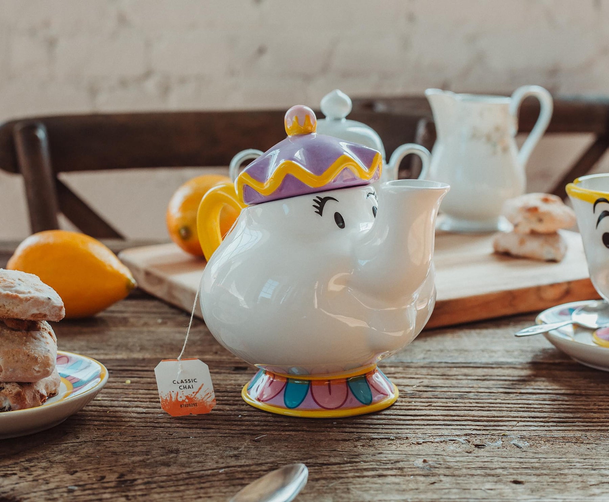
Give me the range from the camera to the purple teapot lid at 307,163. 60.7cm
Give me the range from the camera to the yellow lemon at 75,270. 81.5cm
Give me the range from the camera to the spot at 323,335. 60.4cm
Give me the range from the camera to the spot at 460,402. 65.6cm
Give me the range from the camera to the tea bag string. 63.9cm
